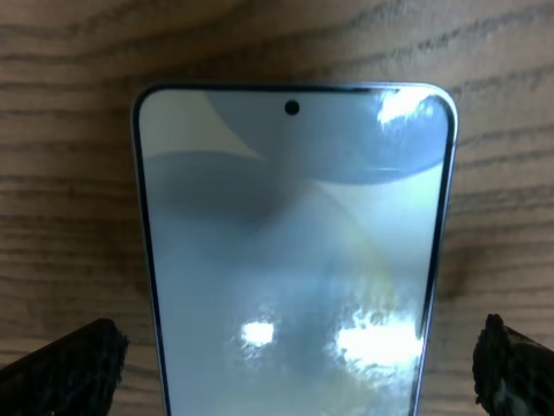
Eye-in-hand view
I want to know the distance between the gripper fingertips and the phone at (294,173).
4 centimetres.
